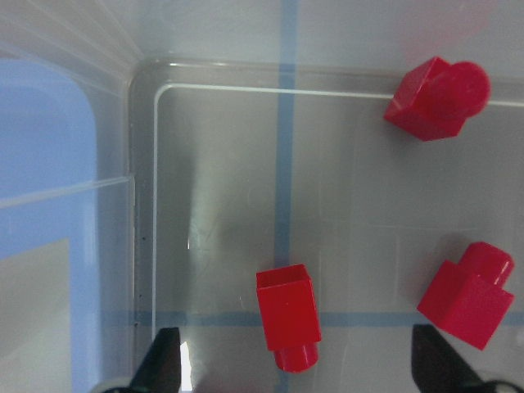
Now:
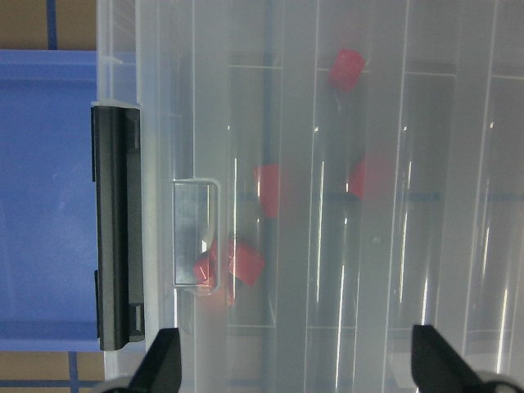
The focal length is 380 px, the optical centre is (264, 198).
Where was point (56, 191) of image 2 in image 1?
out of view
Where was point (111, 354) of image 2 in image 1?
out of view
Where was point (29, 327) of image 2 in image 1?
out of view
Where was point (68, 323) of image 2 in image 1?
out of view
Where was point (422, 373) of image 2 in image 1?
on the gripper
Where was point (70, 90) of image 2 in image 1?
out of view
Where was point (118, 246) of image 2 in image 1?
out of view
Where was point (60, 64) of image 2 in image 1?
out of view
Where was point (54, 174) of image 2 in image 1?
out of view
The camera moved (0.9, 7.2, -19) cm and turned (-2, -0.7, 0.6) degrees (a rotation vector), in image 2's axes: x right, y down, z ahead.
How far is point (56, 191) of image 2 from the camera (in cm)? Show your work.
In image 1: out of view, so can't triangulate
Depth ≈ 43.5 cm
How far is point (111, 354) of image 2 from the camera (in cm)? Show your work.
In image 1: out of view, so can't triangulate
Depth ≈ 28.1 cm
